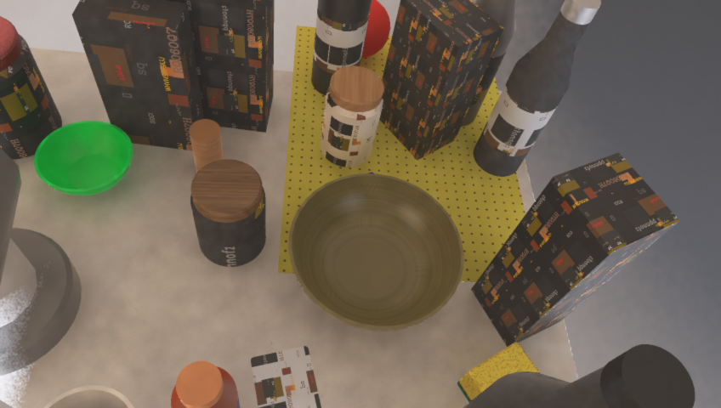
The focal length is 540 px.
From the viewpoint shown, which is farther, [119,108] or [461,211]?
[461,211]

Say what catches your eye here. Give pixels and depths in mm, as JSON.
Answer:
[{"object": "bottle", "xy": [204, 388], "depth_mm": 361}, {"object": "box", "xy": [434, 70], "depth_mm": 555}, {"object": "cylinder", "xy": [206, 142], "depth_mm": 542}]

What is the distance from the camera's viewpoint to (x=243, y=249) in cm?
51.5

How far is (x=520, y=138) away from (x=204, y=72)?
0.353m

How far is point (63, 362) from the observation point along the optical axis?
18.51 inches

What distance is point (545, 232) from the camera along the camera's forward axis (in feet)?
1.411

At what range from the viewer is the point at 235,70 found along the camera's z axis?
0.567 meters

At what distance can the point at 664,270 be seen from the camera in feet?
4.545

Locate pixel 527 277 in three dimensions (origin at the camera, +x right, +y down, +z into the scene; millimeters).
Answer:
(146, 64, 470)

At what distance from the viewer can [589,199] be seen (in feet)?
1.293

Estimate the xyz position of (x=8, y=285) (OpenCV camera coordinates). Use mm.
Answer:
(-277, 64, 424)

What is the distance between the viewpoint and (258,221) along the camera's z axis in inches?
19.60

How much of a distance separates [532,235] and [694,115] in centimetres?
163.7

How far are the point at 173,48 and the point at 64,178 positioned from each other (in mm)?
195

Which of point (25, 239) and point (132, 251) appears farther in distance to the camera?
point (132, 251)

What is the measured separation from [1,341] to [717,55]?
7.506 ft

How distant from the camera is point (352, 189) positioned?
0.573m

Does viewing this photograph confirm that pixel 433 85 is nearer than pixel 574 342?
Yes
